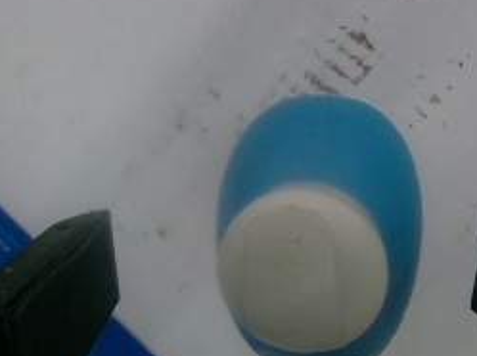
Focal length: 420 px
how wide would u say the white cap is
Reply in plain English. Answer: From the image, the width of the white cap is estimated at 1.2 inches.
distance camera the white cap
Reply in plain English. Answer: The estimated depth of the white cap from the camera is 2.7 inches.
